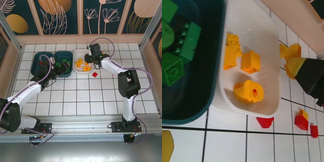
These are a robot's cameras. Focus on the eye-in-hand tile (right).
how do i move the hand so it points straight at the white tray located at (253,16), left/right and up/down
Use a full sentence. -> The gripper is lined up with the white tray located at (253,16) once it moves 0.008m right and 0.044m up.
How far from the camera would you say the white tray located at (253,16) is? Use a full sentence. -> The camera is separated from the white tray located at (253,16) by 0.372m.
